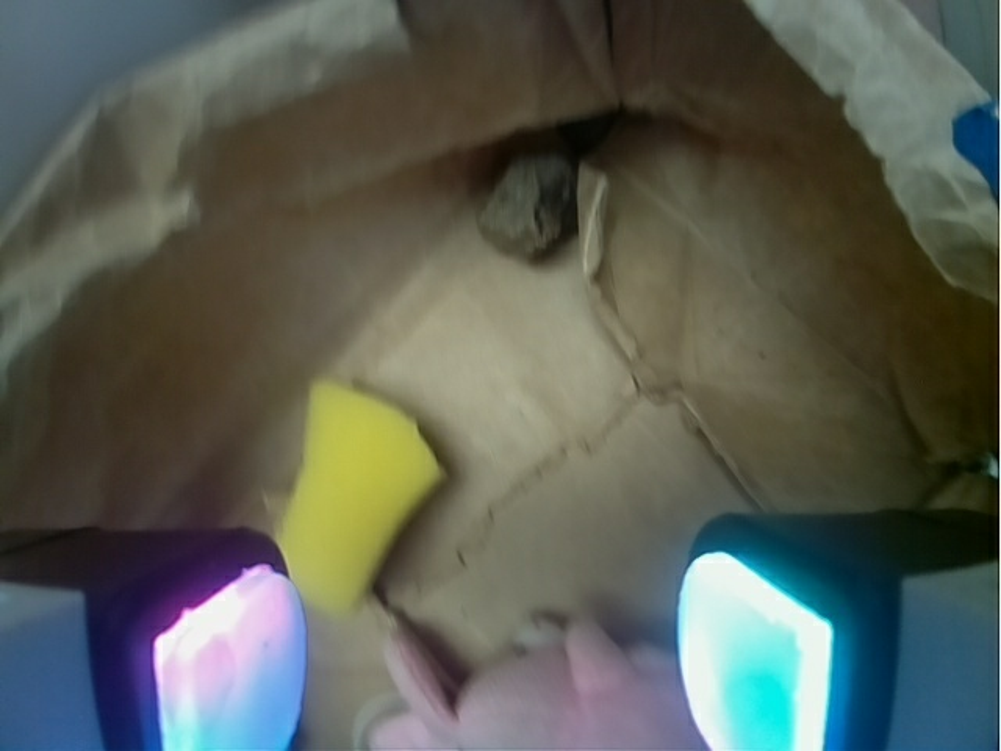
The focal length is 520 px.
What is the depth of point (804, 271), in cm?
15.7
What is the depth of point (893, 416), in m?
0.15
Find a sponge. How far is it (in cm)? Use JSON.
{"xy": [369, 468], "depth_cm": 13.7}
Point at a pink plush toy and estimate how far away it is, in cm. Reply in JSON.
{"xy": [579, 692], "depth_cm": 12.2}
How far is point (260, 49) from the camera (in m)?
0.09
